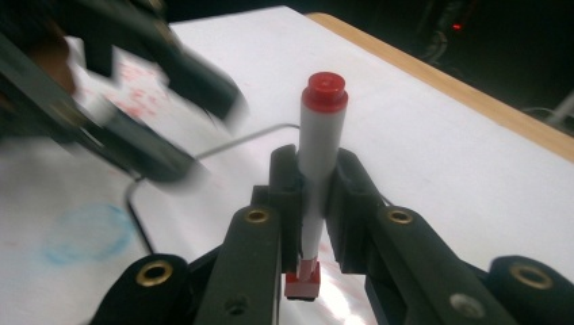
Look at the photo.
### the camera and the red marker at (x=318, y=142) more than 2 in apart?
Yes.

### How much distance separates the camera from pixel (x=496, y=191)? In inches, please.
9.8

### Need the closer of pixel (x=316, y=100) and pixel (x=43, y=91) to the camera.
pixel (x=316, y=100)

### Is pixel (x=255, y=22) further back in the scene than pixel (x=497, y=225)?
Yes.

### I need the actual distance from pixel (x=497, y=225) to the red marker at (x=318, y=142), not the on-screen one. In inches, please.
8.5

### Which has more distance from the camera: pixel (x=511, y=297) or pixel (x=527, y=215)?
pixel (x=527, y=215)

